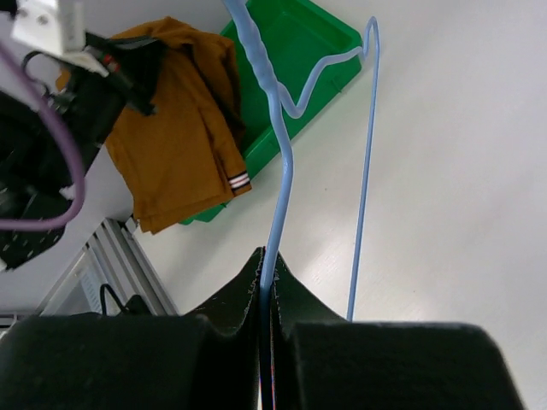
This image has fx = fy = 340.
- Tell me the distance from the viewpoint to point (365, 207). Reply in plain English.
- From the lens, point (365, 207) is about 428 mm away.
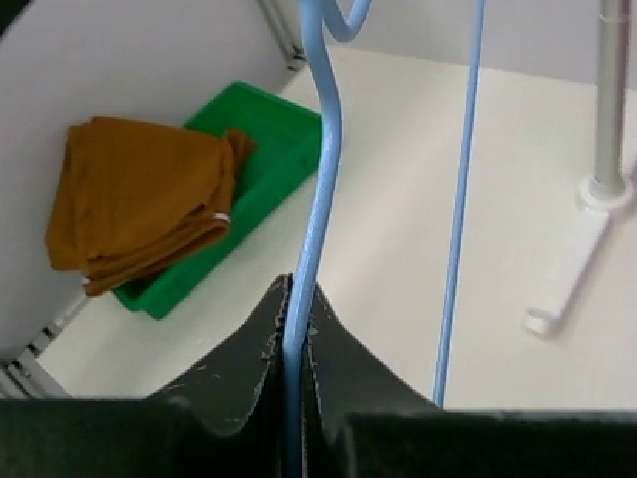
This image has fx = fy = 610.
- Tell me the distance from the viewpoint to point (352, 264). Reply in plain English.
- From the lens, point (352, 264) is about 744 mm away.
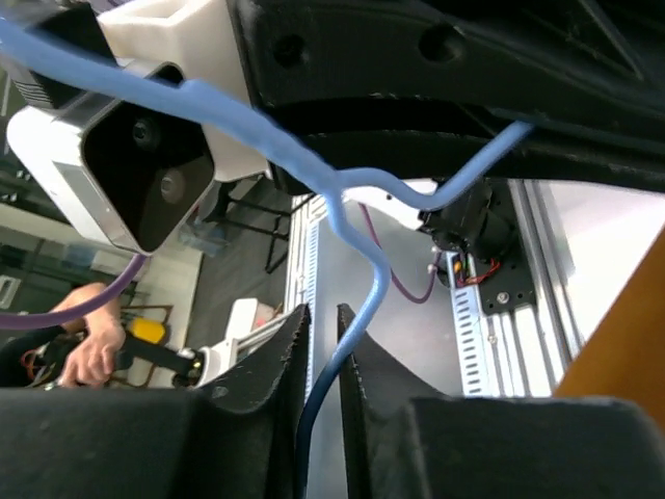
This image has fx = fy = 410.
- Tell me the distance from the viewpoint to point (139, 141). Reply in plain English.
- From the lens, point (139, 141) is about 106 mm away.
